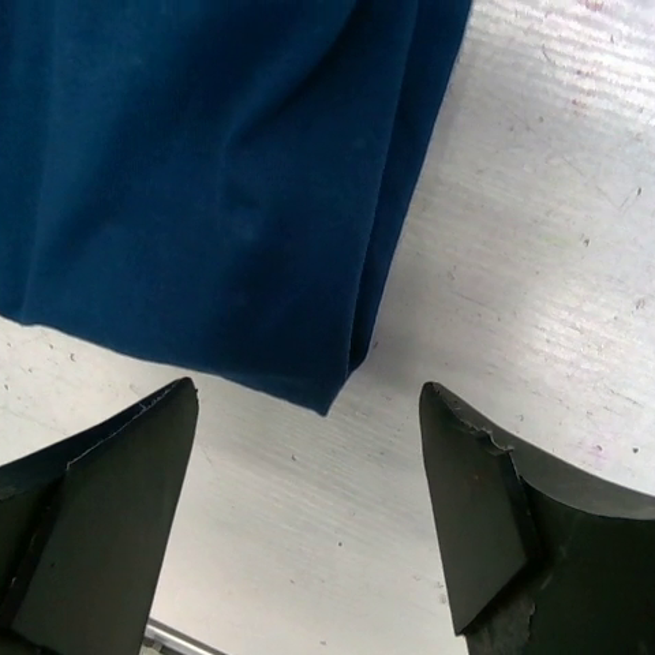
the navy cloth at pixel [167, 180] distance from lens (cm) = 15.5
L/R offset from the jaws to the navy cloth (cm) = left 4.1
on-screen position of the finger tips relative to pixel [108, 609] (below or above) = above
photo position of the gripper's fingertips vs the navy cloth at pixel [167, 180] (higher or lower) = lower
